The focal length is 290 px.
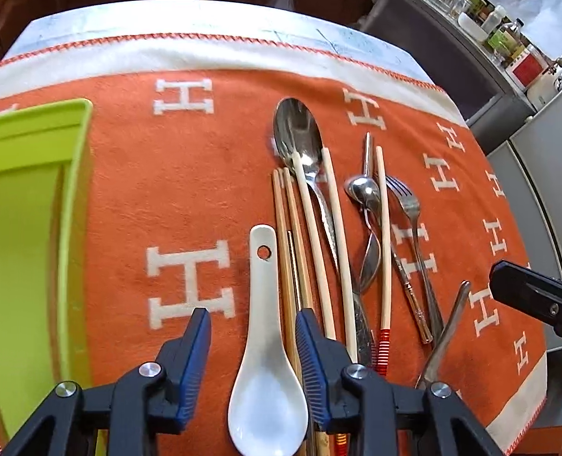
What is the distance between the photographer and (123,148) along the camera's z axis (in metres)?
0.17

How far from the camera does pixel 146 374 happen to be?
70mm

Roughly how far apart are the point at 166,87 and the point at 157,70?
28 mm

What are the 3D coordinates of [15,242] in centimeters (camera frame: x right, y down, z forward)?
(-15.6, 0.6, 11.5)

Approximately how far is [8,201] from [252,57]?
9.77 inches

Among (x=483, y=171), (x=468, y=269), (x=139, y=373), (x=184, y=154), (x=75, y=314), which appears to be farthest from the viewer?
(x=483, y=171)

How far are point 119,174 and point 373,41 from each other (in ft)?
1.61

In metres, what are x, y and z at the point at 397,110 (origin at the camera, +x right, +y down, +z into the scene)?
(0.142, -0.142, 0.305)

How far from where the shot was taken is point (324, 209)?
0.630 feet

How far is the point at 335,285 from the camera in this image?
17.7 cm

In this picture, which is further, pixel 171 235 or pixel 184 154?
pixel 184 154

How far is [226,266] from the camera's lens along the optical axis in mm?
159

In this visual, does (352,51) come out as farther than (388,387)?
Yes

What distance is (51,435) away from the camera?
41 millimetres

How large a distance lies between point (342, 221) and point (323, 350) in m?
0.12

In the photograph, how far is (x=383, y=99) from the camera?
0.995 ft

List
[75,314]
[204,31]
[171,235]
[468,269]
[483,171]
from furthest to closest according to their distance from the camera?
1. [483,171]
2. [204,31]
3. [468,269]
4. [171,235]
5. [75,314]

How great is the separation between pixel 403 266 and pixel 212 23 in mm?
333

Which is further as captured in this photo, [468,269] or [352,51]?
[352,51]

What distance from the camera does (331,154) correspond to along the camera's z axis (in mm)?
226

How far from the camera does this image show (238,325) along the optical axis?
0.15 metres

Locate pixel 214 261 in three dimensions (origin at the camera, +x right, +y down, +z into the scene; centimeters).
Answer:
(-3.7, 1.9, 15.8)

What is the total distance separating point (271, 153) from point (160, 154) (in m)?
0.08
